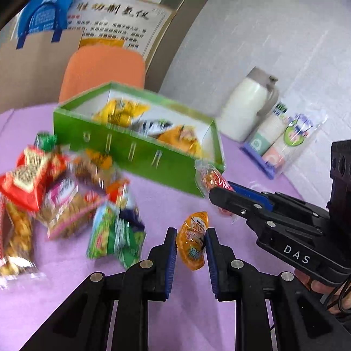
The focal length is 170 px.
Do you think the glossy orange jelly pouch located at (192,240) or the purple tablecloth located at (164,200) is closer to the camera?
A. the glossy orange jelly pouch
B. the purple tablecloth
A.
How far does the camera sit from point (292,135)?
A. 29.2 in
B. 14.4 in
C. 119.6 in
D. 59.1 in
B.
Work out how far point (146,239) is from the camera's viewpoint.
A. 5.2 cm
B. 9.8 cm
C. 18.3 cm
C.
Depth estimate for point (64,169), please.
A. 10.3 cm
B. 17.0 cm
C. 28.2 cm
B.
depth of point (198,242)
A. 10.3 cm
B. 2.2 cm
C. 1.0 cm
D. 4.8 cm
A.
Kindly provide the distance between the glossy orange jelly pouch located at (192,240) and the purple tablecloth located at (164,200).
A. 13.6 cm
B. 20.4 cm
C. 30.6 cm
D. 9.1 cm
A.
